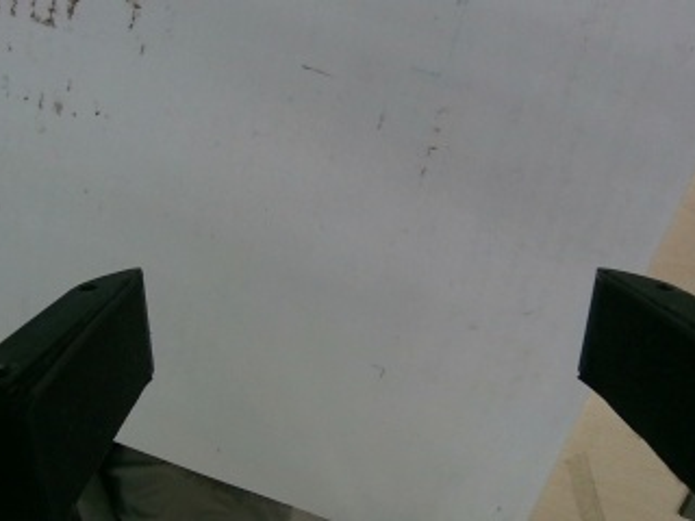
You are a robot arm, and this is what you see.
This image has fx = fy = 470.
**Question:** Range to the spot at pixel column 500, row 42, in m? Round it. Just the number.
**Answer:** 0.22

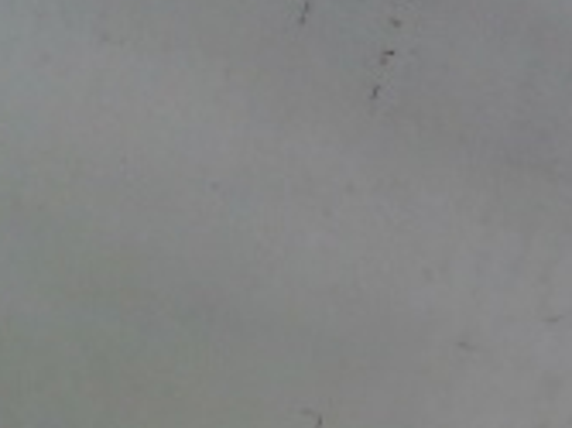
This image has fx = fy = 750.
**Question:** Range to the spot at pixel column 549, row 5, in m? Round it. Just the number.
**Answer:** 0.22

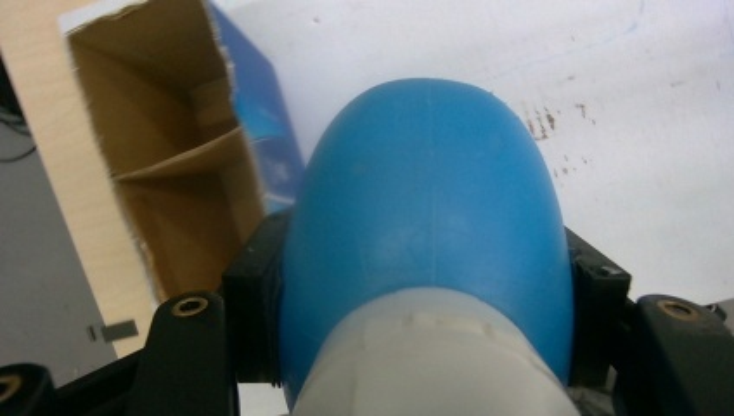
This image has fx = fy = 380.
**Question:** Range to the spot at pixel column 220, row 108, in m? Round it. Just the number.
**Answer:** 0.40

